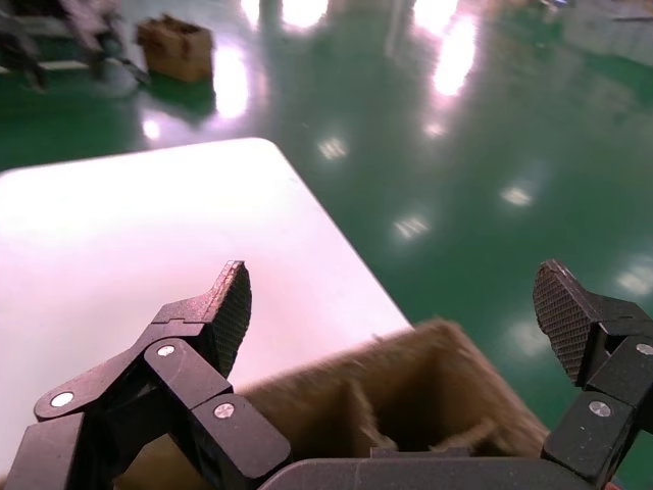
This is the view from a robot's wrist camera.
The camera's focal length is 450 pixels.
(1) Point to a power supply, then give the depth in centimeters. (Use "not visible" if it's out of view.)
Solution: not visible
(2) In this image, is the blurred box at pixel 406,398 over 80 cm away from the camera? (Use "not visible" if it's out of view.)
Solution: Nope
